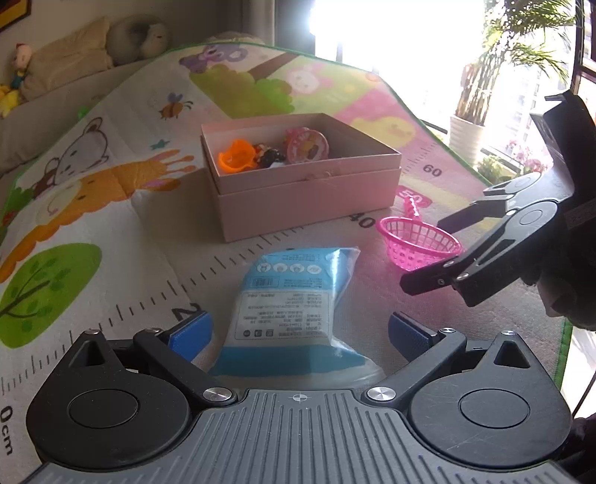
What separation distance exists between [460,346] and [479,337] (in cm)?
14.1

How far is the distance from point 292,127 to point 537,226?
0.37 meters

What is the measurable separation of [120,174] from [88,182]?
0.215 ft

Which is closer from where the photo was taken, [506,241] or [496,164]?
[506,241]

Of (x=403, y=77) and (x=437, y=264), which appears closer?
(x=437, y=264)

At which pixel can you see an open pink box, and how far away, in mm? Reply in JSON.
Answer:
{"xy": [309, 197], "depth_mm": 264}

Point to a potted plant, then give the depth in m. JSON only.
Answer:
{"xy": [469, 138], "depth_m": 1.510}

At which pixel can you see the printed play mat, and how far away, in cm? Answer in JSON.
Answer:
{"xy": [112, 209], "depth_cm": 30.1}

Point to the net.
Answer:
(419, 242)

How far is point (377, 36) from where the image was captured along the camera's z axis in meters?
2.17

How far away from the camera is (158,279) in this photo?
220 mm

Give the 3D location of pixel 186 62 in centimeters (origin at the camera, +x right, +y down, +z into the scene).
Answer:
(-27.8, -45.3, 53.9)

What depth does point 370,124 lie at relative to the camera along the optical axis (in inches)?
19.61

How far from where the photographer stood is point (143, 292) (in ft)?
0.68

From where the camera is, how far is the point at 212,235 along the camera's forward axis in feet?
0.88

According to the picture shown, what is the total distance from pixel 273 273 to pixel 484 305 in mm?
186

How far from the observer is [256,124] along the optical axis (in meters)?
0.38

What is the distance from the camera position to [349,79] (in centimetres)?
55.2

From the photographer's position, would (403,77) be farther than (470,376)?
Yes

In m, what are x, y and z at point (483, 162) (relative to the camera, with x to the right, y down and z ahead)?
(1.315, -0.596, 1.609)

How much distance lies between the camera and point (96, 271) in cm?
22.0
